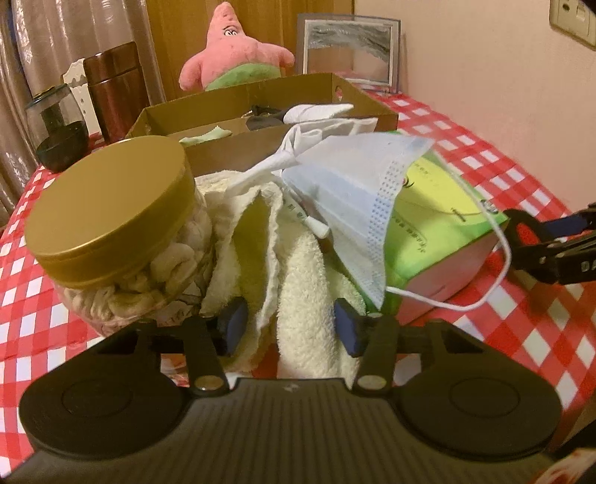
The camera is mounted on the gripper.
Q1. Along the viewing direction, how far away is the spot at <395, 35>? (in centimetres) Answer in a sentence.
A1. The range from the camera to the spot at <395, 35> is 43.3 centimetres.

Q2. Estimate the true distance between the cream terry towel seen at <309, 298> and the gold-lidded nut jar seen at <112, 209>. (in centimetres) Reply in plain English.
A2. Straight-line distance, the cream terry towel seen at <309, 298> to the gold-lidded nut jar seen at <112, 209>: 10.0 centimetres.

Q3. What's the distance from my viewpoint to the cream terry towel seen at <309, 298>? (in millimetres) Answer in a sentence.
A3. The estimated depth of the cream terry towel seen at <309, 298> from the camera is 137 millimetres.

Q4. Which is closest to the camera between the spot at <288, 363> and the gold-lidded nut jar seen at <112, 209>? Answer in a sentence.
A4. Of the gold-lidded nut jar seen at <112, 209> and the spot at <288, 363>, the one nearer the lens is the gold-lidded nut jar seen at <112, 209>.

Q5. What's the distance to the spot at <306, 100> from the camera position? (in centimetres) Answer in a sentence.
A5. The distance from the camera to the spot at <306, 100> is 45.9 centimetres.

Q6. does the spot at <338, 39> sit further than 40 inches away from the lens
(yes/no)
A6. no

